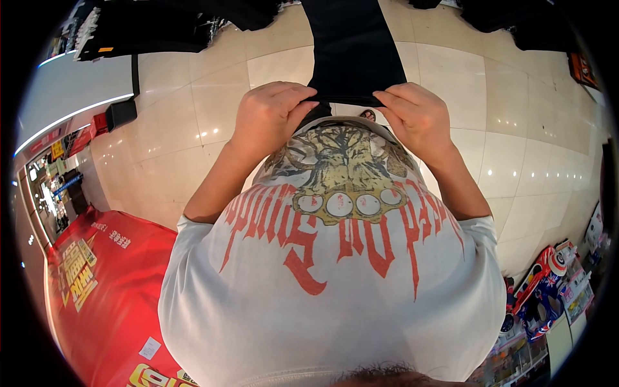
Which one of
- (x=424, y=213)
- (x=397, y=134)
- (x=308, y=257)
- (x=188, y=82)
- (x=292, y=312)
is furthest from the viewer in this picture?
(x=188, y=82)

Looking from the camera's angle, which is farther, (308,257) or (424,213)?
(424,213)

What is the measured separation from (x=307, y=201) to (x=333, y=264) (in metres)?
0.082

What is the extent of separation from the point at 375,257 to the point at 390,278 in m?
0.023

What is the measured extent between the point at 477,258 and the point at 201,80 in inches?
79.38

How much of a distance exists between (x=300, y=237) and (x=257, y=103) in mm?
152

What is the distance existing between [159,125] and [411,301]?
2502 millimetres

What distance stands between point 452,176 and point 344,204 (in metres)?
0.181

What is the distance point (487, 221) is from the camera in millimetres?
248

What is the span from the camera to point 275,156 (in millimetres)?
328

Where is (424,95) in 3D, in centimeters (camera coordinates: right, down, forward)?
(13.9, -11.9, 20.3)

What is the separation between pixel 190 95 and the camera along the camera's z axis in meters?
1.426

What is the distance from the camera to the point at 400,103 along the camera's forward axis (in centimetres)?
21.5

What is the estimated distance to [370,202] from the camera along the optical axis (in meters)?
0.199

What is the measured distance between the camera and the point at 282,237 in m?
0.165

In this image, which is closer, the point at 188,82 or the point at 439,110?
the point at 439,110

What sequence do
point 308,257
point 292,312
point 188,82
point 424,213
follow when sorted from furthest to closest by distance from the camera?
point 188,82 → point 424,213 → point 308,257 → point 292,312

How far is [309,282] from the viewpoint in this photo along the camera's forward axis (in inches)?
5.27

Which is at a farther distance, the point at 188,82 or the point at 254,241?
the point at 188,82

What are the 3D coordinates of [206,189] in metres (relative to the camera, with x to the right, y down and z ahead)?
(-0.180, 0.002, 0.291)

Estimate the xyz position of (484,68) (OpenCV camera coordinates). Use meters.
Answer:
(1.261, -0.896, 0.833)

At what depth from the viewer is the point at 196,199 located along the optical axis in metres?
0.303

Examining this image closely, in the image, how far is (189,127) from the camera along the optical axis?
5.089 feet
